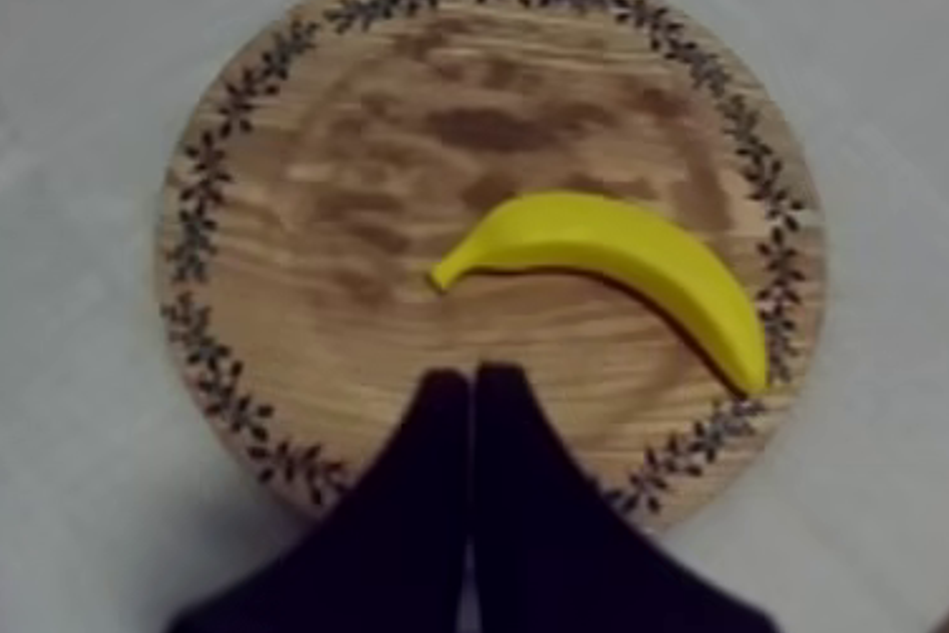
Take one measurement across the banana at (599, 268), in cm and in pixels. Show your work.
Real size ≈ 12.6 cm
Edges: (475, 226), (757, 322)
Apparent size = √((757 - 475)² + (322 - 226)²) = 298 px
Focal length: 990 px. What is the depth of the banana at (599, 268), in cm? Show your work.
Depth = focal length × real size / apparent size = 990 × 12.6 / 298 = 41.9 cm
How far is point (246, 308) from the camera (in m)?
0.409
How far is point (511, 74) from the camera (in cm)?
48.1
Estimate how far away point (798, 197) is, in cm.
45.0
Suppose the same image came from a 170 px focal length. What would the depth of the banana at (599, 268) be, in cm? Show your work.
Depth = focal length × real size / apparent size = 170 × 12.6 / 298 = 7.2 cm
